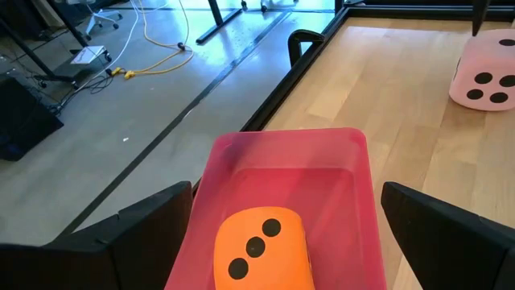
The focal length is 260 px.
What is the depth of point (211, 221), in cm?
34.4
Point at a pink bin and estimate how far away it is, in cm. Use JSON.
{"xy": [299, 170], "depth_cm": 37.9}
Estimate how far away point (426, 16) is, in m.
0.587
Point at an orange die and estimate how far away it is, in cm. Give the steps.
Position in the image: (261, 258)
Opposite edges: (215, 248), (306, 248)
Size in the image = 306 − 215 = 91 px
Actual size ≈ 7.9 cm
Depth = focal length × actual size ÷ size in the image = 260 × 7.9 ÷ 91 = 22.6 cm
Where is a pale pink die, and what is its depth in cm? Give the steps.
Position in the image: (481, 91)
Opposite edges: (482, 32), (482, 109)
Size in the image = 109 − 32 = 77 px
Actual size ≈ 10.7 cm
Depth = focal length × actual size ÷ size in the image = 260 × 10.7 ÷ 77 = 36.1 cm
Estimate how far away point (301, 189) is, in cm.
35.8
